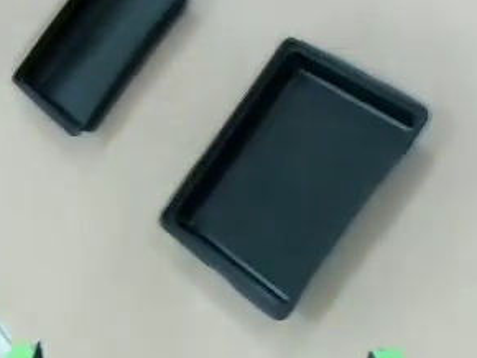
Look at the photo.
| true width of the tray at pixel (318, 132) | 12.6 cm |
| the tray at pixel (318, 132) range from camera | 46.7 cm |
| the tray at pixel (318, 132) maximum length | 18.9 cm |
